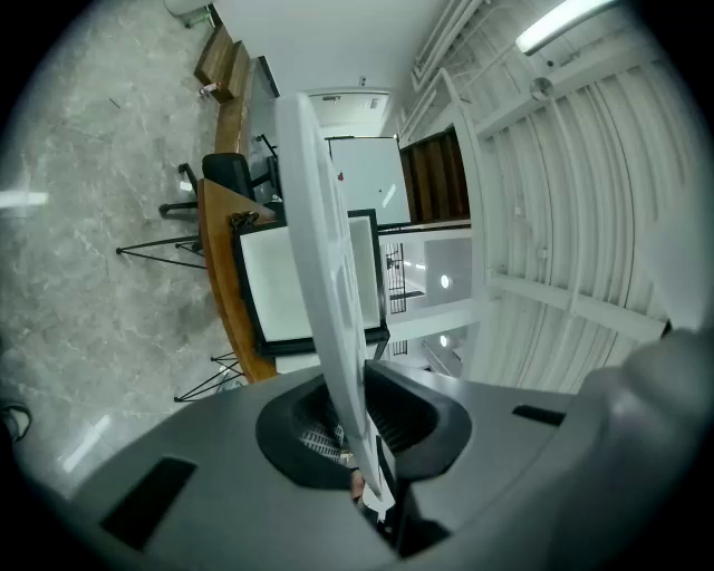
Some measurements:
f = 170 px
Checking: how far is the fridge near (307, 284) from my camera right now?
5.2cm from the camera.
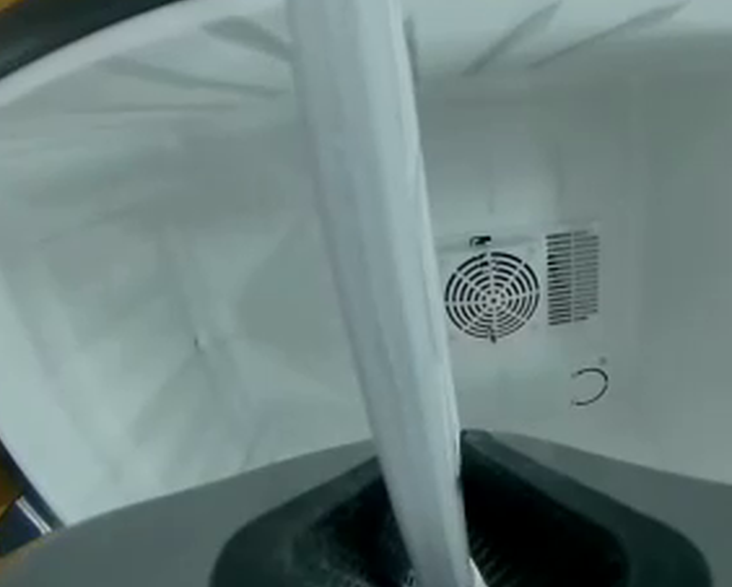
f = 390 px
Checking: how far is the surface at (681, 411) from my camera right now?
25.1cm from the camera.
